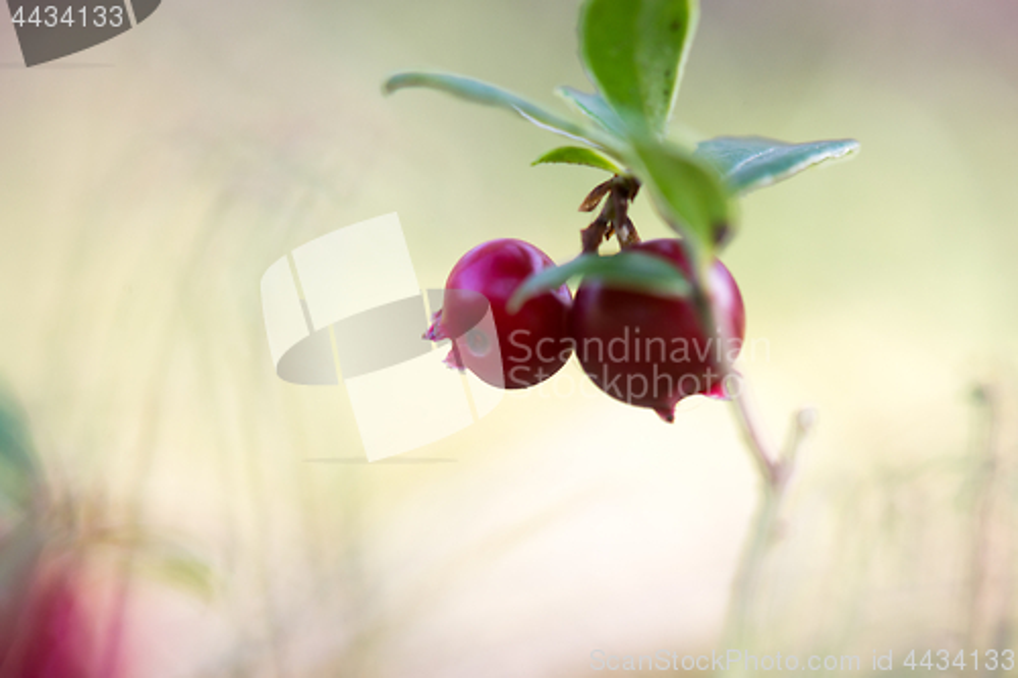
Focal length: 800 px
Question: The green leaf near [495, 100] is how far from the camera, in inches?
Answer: 1.5 in

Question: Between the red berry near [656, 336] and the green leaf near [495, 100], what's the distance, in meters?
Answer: 0.014 m

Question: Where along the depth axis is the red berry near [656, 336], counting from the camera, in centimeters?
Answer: 4.1 cm

